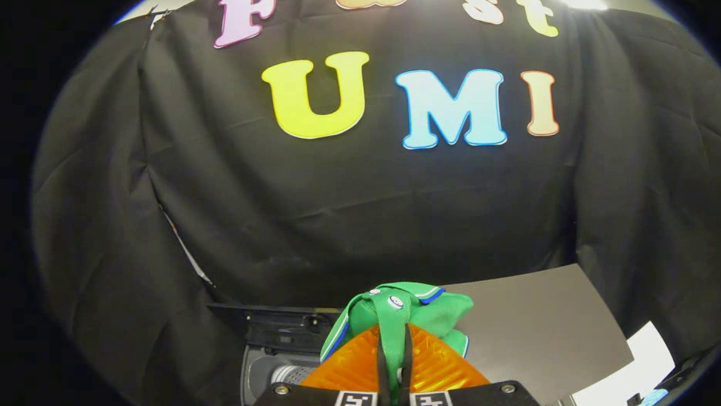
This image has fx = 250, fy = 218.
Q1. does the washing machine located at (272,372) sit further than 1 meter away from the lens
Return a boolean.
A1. False

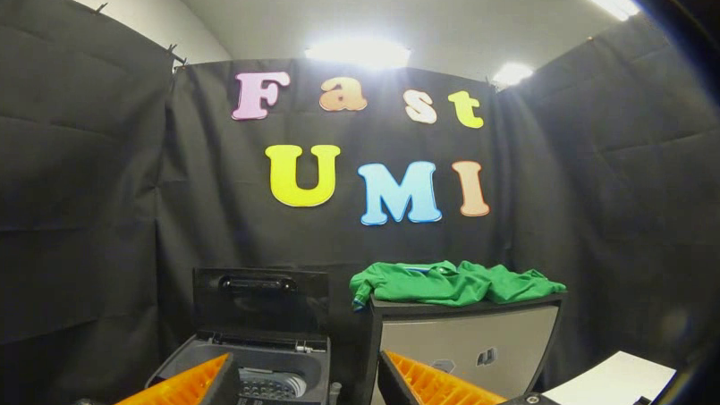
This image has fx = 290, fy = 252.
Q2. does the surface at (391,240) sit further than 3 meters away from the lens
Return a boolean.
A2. False

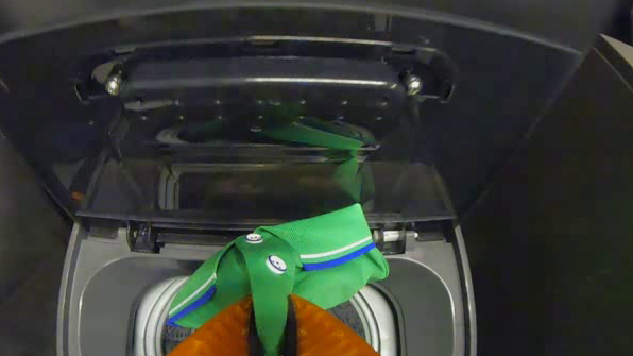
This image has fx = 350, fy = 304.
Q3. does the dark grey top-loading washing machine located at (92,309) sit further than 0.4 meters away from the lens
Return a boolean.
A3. False

